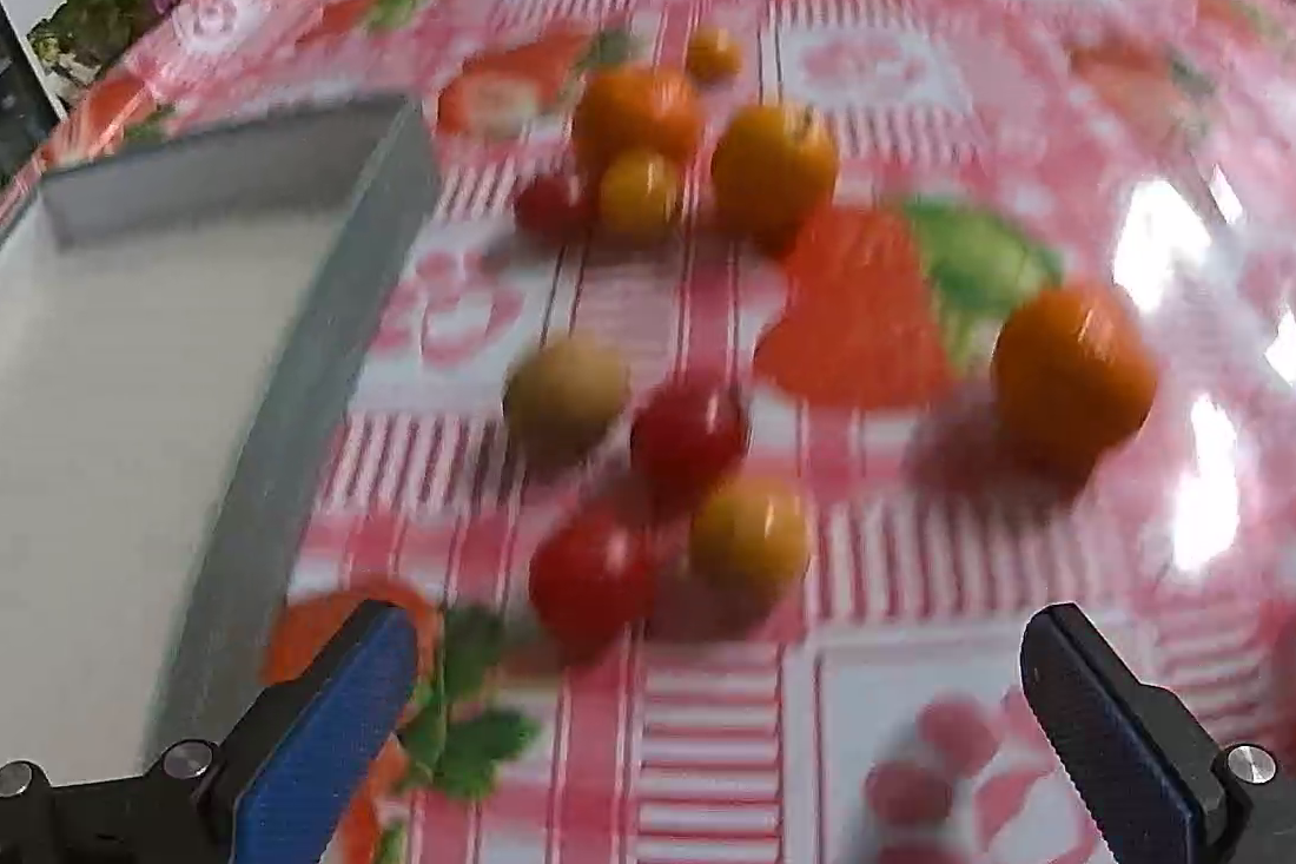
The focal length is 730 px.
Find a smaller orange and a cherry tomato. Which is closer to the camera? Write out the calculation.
Smaller orange: pixel (639, 189), depth ≈ 18.5 cm
Cherry tomato: pixel (692, 428), depth ≈ 14.2 cm
Depths: 14.2 < 18.5
Closer to the camera: cherry tomato
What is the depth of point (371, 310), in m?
0.18
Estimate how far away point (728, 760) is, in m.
0.12
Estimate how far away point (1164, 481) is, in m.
0.14
